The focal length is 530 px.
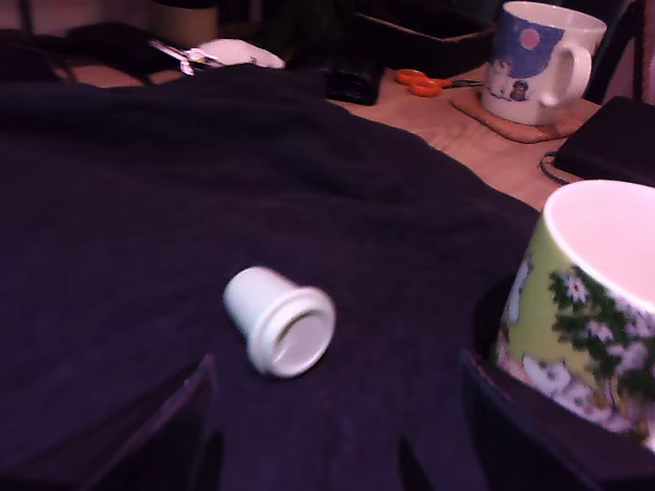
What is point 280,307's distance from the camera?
193 millimetres

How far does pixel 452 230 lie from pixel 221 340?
5.36 inches

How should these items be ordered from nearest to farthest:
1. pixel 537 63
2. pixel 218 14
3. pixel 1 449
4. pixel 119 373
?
1. pixel 1 449
2. pixel 119 373
3. pixel 537 63
4. pixel 218 14

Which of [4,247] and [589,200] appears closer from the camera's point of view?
[589,200]

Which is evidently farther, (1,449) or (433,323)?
(433,323)

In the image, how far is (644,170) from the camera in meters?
0.378

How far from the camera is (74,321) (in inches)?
8.33

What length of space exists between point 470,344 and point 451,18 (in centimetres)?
42.3

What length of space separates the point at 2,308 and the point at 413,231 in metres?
0.193

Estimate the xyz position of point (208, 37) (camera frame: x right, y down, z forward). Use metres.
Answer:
(-0.114, -0.199, 0.510)

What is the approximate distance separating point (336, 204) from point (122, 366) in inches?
5.71

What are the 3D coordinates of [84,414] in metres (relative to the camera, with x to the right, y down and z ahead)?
(-0.083, 0.058, 0.179)

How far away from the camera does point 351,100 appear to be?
17.87 inches

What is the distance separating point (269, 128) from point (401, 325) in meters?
0.153

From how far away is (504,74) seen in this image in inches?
17.14

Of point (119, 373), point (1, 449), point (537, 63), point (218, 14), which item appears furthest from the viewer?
point (218, 14)

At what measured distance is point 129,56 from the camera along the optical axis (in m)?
0.458

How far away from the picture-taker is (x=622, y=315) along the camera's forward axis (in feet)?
0.511

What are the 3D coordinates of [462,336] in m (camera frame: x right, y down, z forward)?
(0.059, 0.040, 0.236)

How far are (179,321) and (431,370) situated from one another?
106 mm

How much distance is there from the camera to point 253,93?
0.345m

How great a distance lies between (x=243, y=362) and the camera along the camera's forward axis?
20.8cm

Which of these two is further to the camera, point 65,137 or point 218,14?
point 218,14
